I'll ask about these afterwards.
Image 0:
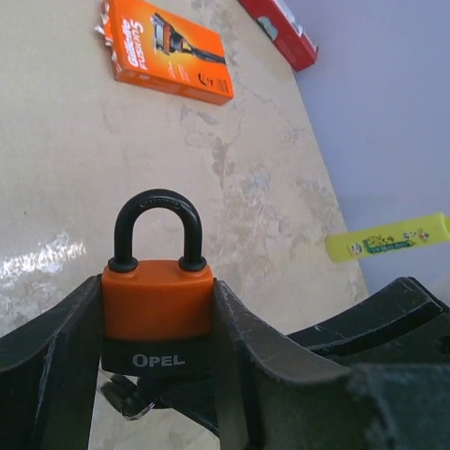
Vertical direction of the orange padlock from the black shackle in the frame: down
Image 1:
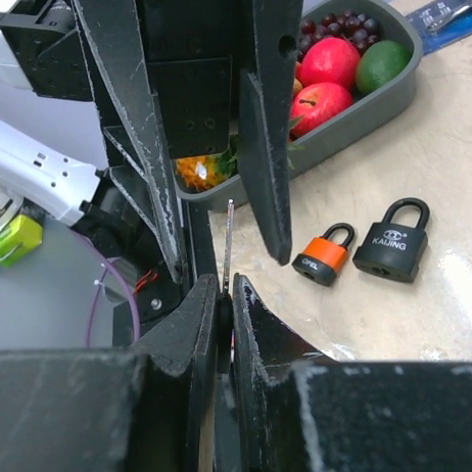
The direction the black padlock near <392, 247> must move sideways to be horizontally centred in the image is left.
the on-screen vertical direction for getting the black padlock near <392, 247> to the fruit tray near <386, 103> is up
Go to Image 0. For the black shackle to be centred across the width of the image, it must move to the right.
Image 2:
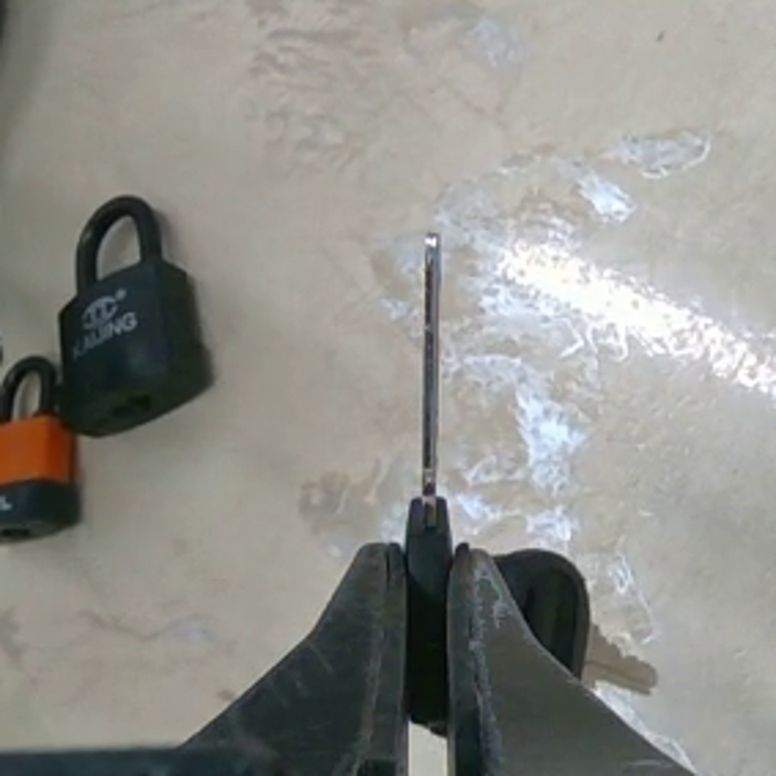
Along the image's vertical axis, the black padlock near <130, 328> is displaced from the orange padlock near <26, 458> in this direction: up.
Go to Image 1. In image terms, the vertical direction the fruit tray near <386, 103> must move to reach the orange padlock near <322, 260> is down.
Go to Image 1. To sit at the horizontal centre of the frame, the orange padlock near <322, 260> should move left.
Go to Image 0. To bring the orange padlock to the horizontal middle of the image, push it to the right.
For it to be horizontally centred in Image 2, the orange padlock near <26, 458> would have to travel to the right.
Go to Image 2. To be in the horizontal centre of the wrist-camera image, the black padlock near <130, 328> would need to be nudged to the right.
